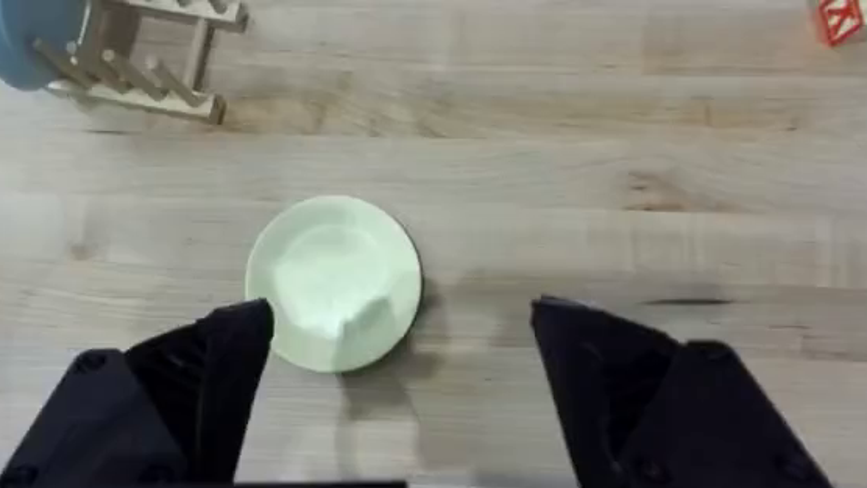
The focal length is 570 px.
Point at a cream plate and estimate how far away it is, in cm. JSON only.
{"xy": [337, 281], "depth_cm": 37.1}
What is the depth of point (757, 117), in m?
0.370
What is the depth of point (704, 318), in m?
0.361
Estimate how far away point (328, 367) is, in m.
0.364
